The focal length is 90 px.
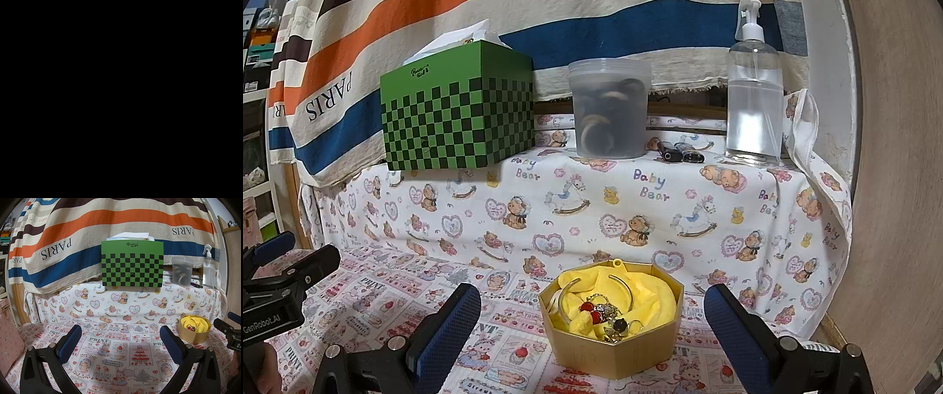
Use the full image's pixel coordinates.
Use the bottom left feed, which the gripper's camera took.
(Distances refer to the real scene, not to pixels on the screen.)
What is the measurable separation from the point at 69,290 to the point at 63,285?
0.031 m

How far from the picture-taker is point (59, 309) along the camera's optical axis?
0.328 meters

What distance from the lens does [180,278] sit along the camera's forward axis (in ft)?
0.907

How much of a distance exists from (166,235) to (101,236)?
0.265 metres

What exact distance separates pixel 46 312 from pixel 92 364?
0.380 meters

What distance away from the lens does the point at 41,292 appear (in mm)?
289

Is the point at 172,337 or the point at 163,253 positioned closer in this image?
the point at 172,337

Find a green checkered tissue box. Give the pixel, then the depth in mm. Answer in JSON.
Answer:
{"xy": [132, 264], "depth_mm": 235}

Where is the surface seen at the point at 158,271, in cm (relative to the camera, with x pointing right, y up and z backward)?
(10.8, 7.7, -23.3)

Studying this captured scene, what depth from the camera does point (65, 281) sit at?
28.6 cm

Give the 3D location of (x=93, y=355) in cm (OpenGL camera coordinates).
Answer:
(-6.2, -13.3, -18.2)

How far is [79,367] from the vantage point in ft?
0.473

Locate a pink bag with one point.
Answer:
[9,333]

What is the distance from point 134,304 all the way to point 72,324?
244 mm

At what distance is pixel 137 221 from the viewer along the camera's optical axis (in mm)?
266

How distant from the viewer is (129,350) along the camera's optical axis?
20.3 centimetres

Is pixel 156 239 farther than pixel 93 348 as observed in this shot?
Yes

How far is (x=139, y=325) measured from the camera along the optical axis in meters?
0.304

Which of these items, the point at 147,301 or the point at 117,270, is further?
the point at 147,301
